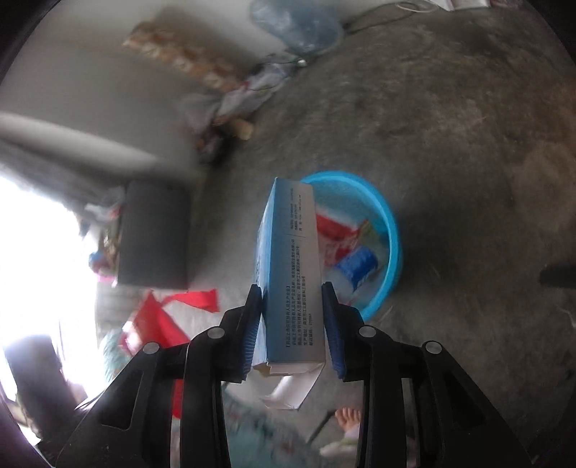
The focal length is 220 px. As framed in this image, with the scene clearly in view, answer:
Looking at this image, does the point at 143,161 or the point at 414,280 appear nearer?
the point at 414,280

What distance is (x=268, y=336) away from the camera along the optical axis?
0.100 meters

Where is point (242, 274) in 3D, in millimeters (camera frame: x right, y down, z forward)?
(-189, 134, 821)

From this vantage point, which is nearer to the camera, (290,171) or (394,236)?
(394,236)

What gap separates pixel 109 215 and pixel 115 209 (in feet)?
0.205

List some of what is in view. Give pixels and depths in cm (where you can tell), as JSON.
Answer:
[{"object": "red packet", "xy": [158, 317]}, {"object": "blue medicine box", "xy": [288, 266], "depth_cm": 12.4}, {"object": "basket", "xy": [394, 245], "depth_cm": 29.9}]

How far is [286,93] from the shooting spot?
0.849 meters

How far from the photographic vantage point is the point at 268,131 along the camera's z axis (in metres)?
0.872

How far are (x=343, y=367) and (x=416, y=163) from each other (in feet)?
1.763

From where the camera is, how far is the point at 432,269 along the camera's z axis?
0.414 metres

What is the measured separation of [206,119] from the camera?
3.482ft

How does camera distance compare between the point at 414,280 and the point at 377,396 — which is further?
the point at 414,280

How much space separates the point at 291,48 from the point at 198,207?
98.6 centimetres

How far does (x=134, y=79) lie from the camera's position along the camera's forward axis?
83.1 centimetres

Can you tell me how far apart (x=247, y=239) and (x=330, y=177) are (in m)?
0.529

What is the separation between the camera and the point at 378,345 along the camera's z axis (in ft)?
0.244

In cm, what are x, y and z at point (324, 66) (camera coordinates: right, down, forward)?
(13.3, -72.7, 72.4)

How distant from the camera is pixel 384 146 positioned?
0.527m
